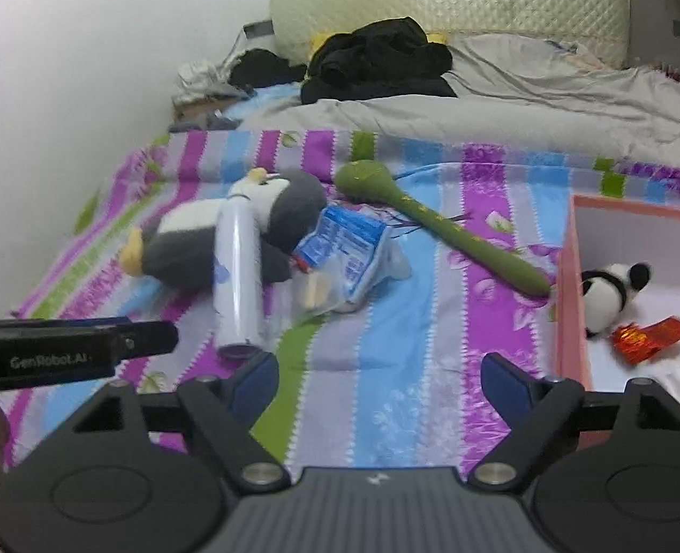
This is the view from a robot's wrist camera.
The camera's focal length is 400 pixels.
From where the picture was taken, the panda near (x=610, y=289) is about 357 mm away.
Of pixel (x=444, y=448) and pixel (x=326, y=66), the one with the larger depth is pixel (x=326, y=66).
Seen from the camera, pixel (x=401, y=519) lies at a depth of 51 mm.
Looking through the camera, pixel (x=318, y=131) is about 775 mm away.
